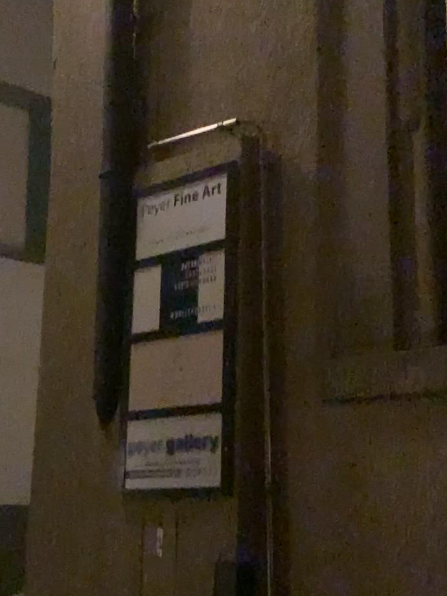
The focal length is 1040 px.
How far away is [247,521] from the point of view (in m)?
2.85

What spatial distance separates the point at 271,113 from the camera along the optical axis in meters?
3.17

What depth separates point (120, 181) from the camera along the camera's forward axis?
3.57 m

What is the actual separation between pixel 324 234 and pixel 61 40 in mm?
1365

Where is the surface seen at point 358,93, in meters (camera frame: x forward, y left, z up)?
(3.01, -0.38, 0.58)

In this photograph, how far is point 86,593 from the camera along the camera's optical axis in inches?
125

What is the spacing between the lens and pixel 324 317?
2949mm

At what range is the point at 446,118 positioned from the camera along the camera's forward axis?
3259 mm

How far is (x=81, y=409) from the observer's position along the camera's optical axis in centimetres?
335

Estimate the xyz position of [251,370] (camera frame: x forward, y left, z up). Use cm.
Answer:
(294, -8, -21)

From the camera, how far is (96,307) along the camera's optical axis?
346 cm

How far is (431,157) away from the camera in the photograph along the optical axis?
305 centimetres

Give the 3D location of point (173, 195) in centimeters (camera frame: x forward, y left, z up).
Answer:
(326, 16, 32)
